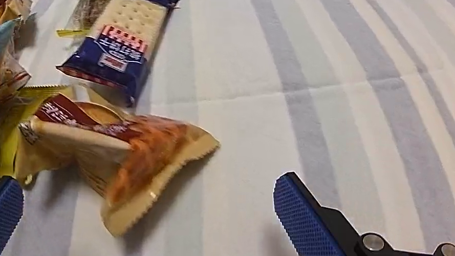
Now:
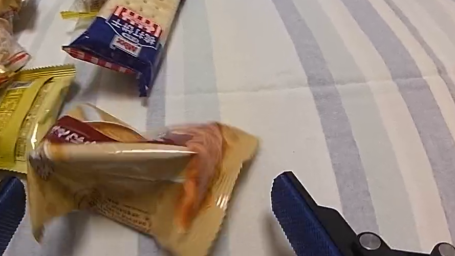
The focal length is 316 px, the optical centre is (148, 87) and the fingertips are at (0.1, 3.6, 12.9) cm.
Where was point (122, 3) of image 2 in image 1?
[109, 22]
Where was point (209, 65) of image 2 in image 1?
[191, 75]
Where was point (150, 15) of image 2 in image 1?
[136, 31]
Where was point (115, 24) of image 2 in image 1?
[103, 43]
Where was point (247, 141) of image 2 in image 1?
[206, 142]
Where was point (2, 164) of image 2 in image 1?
[3, 172]
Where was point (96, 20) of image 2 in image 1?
[86, 40]
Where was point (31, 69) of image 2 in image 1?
[31, 87]
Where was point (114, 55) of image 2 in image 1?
[103, 72]
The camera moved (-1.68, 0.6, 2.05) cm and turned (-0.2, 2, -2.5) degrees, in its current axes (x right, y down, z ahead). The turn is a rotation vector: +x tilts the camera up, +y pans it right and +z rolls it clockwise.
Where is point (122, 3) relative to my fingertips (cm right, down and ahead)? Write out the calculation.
Match in image 1: (109, 22)
Lens distortion: small
With the camera's turn undone = (109, 22) rotated by (0.2, -2, 2.5) degrees = (101, 19)
Parallax in x = 101 - 122 = -21 px
Pixels from centre = 101 - 148 = -47 px
Depth = (focal length * move right - pixels from centre * move ahead) / parallax = (316 * (-1.68) - (-47) * 2.05) / (-21) = (-530.88 - (-96.35)) / (-21) = -434.53 / (-21) = 20.7 cm
Right of the camera = (x - centre x) * depth / focal length = (122 - 148) * 20.7 / 316 = -1.7 cm
Down from the camera = (y - centre y) * depth / focal length = (3 - 87) * 20.7 / 316 = -5.5 cm
Offset = (right, down, depth) - fingertips = (-1.7, -5.5, 20.7) - (0.1, 3.6, 12.9) = (-1.8, -9.1, 7.8) cm
Is that point where the fingertips would close? no
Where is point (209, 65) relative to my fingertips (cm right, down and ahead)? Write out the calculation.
Match in image 1: (191, 75)
Lens distortion: small
With the camera's turn undone = (191, 75) rotated by (0.2, -2, 2.5) degrees = (180, 76)
Parallax in x = 180 - 209 = -29 px
Pixels from centre = 180 - 148 = 32 px
Depth = (focal length * move right - pixels from centre * move ahead) / parallax = (316 * (-1.68) - 32 * 2.05) / (-29) = (-530.88 - 65.6) / (-29) = -596.48 / (-29) = 20.6 cm
Right of the camera = (x - centre x) * depth / focal length = (209 - 148) * 20.6 / 316 = 4.0 cm
Down from the camera = (y - centre y) * depth / focal length = (65 - 87) * 20.6 / 316 = -1.4 cm
Offset = (right, down, depth) - fingertips = (4.0, -1.4, 20.6) - (0.1, 3.6, 12.9) = (3.9, -5.0, 7.7) cm
Is that point where the fingertips would close? no
